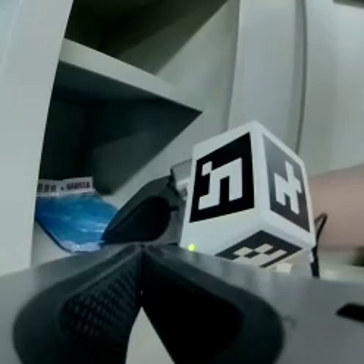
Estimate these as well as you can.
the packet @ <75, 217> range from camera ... 29.0 cm
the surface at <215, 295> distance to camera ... 7.4 cm
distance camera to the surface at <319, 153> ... 28.8 cm
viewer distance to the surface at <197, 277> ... 8.3 cm
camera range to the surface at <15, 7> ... 7.2 cm
